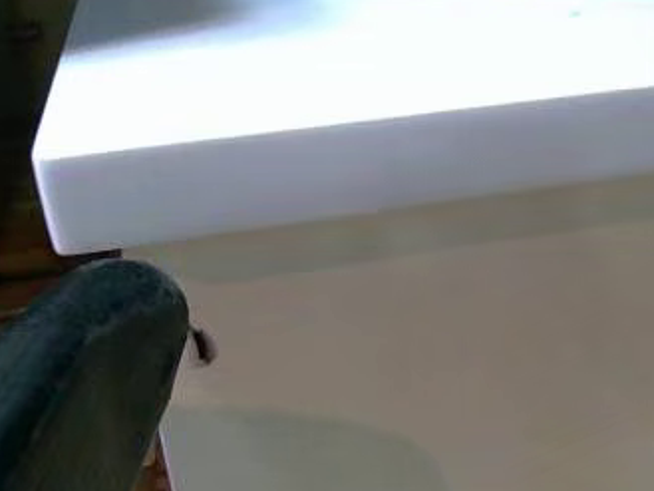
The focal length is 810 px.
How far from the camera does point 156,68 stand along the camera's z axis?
0.320m

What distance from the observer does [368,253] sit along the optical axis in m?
0.298

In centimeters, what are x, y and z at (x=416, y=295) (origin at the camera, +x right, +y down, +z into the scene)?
(3.6, 1.9, 31.6)

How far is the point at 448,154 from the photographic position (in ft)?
0.895

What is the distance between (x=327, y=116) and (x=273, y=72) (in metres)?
0.050

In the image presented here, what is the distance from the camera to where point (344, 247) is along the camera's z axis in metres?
0.293

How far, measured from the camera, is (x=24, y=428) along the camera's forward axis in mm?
66

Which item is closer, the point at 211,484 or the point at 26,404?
the point at 26,404

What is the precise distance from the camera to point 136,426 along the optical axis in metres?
0.091

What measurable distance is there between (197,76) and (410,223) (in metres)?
0.098

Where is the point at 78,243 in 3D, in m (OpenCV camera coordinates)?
(-0.078, -0.001, 0.262)

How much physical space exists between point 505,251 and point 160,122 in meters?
0.138

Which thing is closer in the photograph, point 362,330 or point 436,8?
point 362,330

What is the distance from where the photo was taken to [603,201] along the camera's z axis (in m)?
0.307

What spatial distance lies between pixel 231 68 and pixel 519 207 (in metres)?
0.122

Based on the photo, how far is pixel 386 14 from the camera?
379mm

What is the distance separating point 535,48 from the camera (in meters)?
0.316

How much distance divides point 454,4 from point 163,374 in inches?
12.96

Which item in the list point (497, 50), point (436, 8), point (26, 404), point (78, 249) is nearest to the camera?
point (26, 404)

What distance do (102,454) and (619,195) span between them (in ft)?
0.872

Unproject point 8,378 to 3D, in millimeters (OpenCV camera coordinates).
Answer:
(-26, 11, 70)

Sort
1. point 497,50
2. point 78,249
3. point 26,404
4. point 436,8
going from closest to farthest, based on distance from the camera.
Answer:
point 26,404, point 78,249, point 497,50, point 436,8
